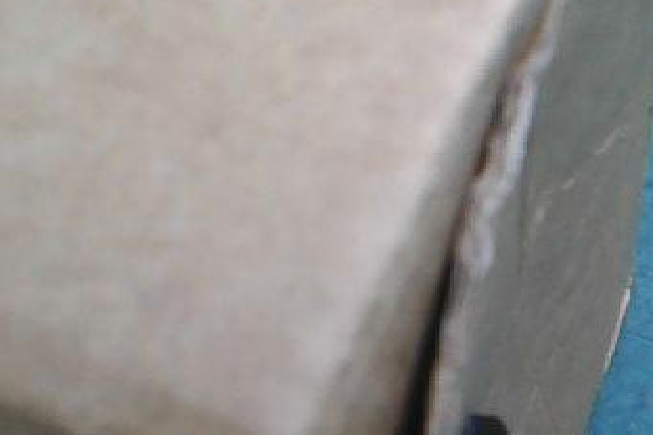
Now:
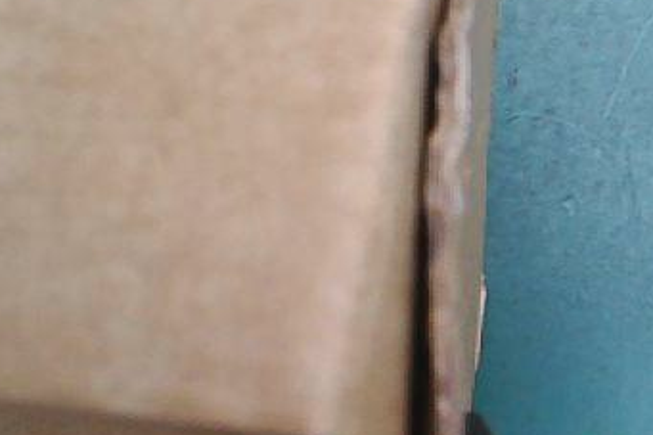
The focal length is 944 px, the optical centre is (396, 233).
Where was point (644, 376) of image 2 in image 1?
out of view
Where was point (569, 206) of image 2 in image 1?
out of view
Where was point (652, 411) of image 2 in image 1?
out of view
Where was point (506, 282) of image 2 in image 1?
out of view
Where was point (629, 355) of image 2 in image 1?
out of view
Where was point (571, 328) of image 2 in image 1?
out of view
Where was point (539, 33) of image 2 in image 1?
out of view
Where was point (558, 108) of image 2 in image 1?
out of view
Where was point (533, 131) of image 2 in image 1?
out of view
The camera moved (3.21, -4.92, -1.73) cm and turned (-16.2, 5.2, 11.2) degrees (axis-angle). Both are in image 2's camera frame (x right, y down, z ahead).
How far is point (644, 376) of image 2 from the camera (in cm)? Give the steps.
In image 1: out of view, so can't triangulate
Estimated depth: about 25.7 cm
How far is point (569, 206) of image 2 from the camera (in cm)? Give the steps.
In image 1: out of view, so can't triangulate
Estimated depth: about 26.0 cm
